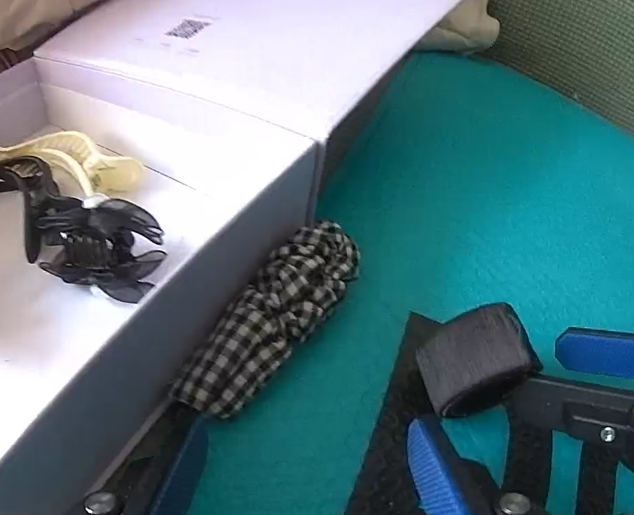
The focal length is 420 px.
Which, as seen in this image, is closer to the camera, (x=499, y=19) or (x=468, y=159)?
(x=468, y=159)

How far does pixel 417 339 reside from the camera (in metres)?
0.17

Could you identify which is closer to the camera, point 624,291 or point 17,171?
point 17,171

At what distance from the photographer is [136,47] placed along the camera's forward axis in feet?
0.66

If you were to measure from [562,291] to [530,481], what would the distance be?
11.1 centimetres

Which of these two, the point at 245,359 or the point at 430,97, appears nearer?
the point at 245,359

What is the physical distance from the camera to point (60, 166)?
0.650 feet

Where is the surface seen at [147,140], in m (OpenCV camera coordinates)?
(-0.090, -0.065, 0.210)

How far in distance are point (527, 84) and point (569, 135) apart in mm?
110

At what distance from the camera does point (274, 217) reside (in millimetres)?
151

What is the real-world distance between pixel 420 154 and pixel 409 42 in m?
0.09

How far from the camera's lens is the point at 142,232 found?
0.489 feet

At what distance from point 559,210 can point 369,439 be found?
0.21 m

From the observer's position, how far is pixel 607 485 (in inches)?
5.29

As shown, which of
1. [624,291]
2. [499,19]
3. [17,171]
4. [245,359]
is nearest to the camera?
[245,359]

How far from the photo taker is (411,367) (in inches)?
6.43

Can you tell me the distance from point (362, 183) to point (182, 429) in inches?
6.76

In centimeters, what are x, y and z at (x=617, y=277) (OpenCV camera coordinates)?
(19.4, 0.7, 22.4)

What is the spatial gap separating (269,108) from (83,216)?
87 mm

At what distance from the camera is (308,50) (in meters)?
0.19

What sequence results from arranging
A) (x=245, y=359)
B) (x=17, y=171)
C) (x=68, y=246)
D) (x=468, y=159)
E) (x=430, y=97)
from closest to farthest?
1. (x=245, y=359)
2. (x=68, y=246)
3. (x=17, y=171)
4. (x=468, y=159)
5. (x=430, y=97)

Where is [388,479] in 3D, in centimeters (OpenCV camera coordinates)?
(2.5, 7.6, 13.0)

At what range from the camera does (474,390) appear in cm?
12.8
